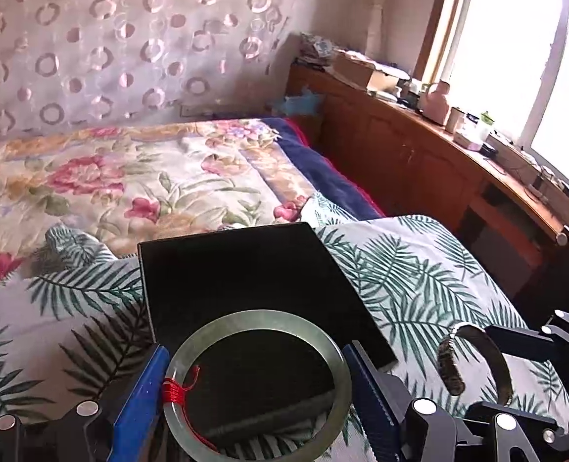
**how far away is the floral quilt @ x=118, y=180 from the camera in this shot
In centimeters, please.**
81.1 cm

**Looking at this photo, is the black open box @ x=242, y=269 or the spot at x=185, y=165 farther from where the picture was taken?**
The spot at x=185, y=165

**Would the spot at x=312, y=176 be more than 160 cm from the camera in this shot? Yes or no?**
No

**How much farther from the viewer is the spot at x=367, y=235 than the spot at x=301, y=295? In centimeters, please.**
16.2 cm

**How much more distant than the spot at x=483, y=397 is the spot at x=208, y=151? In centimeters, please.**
84.7 cm

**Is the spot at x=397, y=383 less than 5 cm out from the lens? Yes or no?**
No

